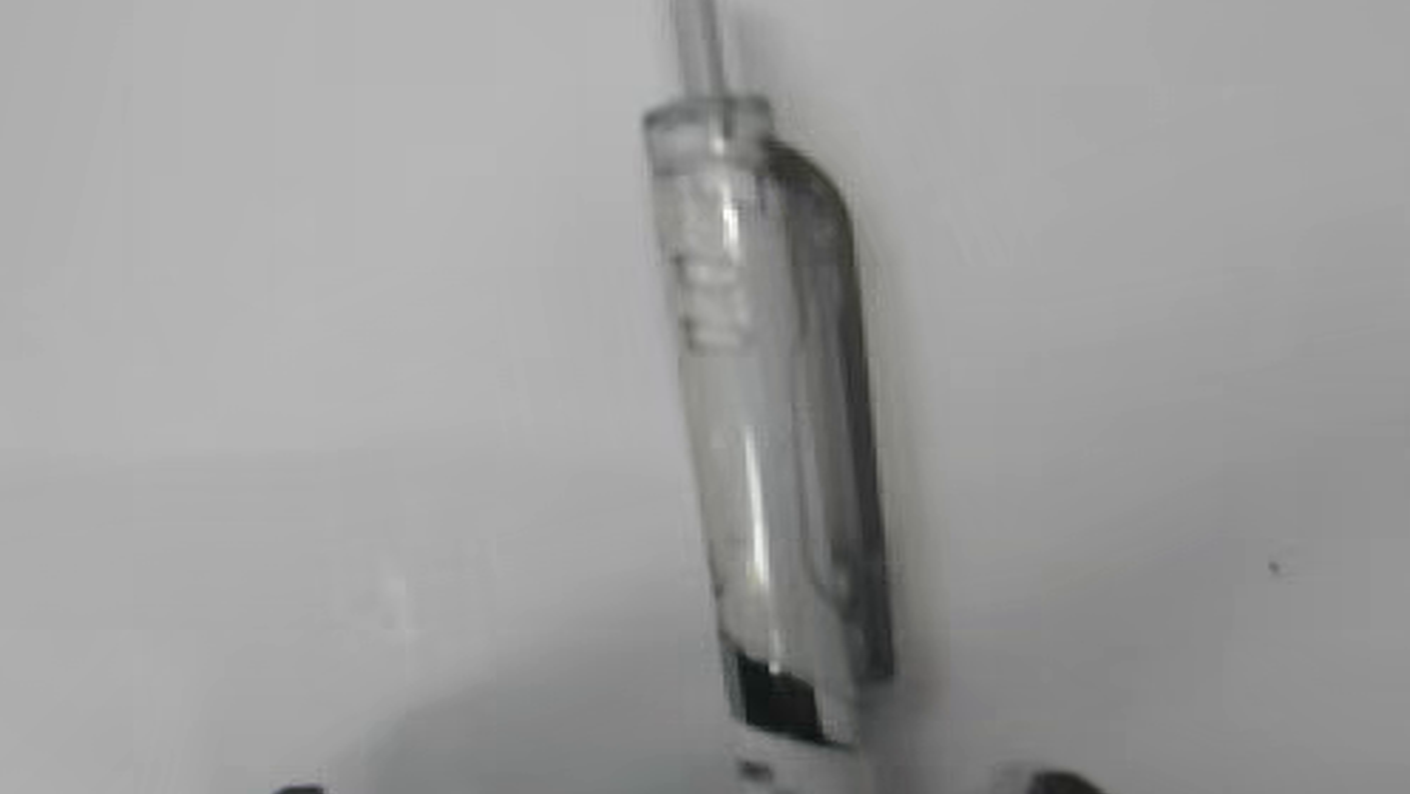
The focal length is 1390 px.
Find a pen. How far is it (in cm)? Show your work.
Pixel: (750, 222)
Edge pixels: (718, 621), (886, 597)
Size in pixels = sqrt((886 - 718)**2 + (621 - 597)**2) = 170 px
Actual size ~ 1.4 cm
Distance from the camera = focal length * actual size / size in pixels = 1390 * 1.4 / 170 = 11.4 cm
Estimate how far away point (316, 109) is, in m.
0.124
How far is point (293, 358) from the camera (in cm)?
12.7
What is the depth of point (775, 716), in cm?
11.5
